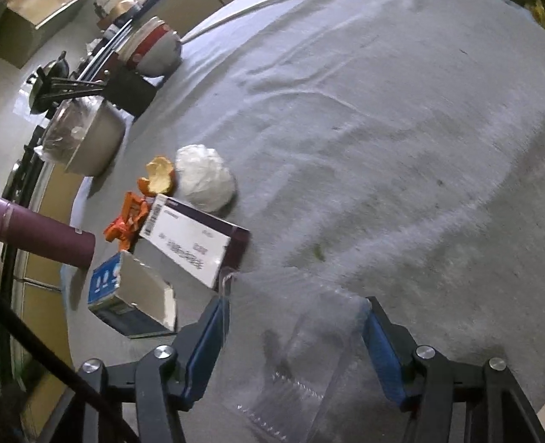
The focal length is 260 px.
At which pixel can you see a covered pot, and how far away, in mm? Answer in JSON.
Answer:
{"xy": [82, 135], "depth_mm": 371}

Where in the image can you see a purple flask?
(35, 235)

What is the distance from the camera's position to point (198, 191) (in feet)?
0.61

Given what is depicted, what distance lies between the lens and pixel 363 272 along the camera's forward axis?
13.1cm

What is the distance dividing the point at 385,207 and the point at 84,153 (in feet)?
1.64

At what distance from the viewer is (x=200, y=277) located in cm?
17.3

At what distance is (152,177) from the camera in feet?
0.82

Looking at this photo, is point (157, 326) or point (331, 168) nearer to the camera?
point (331, 168)

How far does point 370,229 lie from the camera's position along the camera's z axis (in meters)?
0.14

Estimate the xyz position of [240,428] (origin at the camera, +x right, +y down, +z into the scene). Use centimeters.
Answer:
(-2.5, 13.8, 13.6)

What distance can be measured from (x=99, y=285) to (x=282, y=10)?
419mm

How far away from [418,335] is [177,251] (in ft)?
0.57

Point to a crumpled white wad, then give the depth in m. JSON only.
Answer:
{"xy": [206, 178], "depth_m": 0.184}

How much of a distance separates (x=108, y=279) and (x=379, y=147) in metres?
0.23

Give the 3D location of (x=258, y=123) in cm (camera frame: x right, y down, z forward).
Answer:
(-1.3, -8.5, 21.9)

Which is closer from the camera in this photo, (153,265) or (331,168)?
(331,168)

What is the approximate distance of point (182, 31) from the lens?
3.720 feet

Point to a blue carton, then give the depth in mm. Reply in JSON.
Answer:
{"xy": [129, 297], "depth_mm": 174}

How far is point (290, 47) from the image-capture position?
243 millimetres

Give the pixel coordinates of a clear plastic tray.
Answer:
[300,374]

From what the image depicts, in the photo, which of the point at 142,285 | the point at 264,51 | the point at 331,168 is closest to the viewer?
the point at 331,168

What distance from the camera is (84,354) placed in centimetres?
29.0

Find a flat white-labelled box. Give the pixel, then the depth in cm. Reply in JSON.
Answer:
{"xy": [193, 237], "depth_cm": 18.9}
